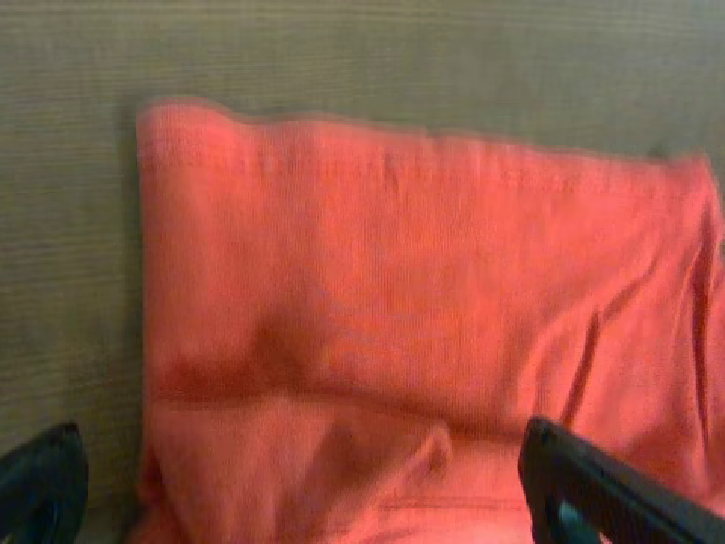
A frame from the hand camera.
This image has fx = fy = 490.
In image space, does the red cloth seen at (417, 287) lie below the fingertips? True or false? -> False.
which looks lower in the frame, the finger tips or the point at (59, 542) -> The point at (59, 542).
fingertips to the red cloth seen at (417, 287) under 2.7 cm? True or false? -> False.
